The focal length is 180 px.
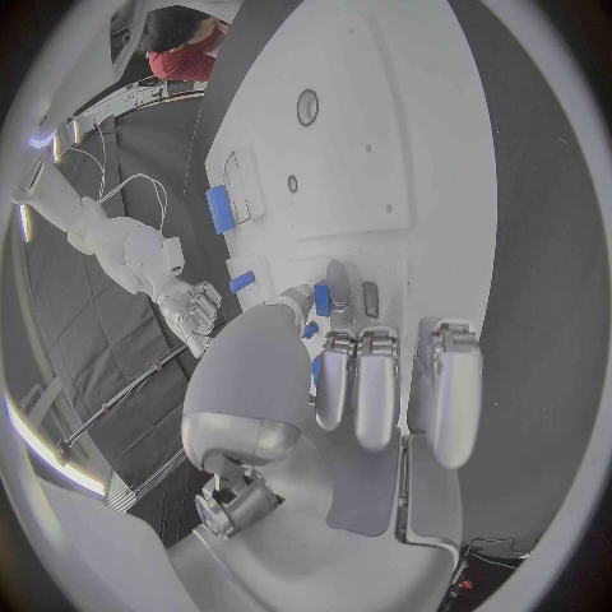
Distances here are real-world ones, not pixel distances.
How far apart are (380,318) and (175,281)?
34.5cm

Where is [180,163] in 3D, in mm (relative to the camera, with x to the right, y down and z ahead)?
(-762, -690, 744)

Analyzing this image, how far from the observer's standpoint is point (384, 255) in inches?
4.18

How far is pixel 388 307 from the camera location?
115 mm

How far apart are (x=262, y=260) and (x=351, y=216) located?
0.504ft

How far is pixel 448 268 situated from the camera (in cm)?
8.0

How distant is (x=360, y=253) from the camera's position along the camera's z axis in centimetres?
12.3

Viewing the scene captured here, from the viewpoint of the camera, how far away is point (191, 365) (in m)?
0.933

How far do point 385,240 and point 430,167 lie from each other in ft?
0.152

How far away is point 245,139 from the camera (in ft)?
0.525

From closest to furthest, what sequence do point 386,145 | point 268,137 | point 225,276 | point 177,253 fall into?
point 386,145, point 268,137, point 177,253, point 225,276

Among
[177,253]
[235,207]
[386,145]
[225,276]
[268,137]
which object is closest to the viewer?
[386,145]

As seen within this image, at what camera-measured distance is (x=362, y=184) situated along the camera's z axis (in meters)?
0.093

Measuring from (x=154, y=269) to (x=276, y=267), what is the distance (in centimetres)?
21.9

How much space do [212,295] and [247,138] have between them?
9.06 inches

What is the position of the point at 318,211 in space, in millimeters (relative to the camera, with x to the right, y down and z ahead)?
(8, -60, 127)

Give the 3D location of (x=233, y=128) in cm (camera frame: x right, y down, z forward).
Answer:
(-9.6, -18.7, 16.9)

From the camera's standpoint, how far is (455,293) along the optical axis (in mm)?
81

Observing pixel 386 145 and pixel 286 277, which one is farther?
pixel 286 277

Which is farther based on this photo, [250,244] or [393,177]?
[250,244]

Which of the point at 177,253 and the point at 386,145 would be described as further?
the point at 177,253

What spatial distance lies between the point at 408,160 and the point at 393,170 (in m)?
0.011

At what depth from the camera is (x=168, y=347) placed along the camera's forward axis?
33.40 inches
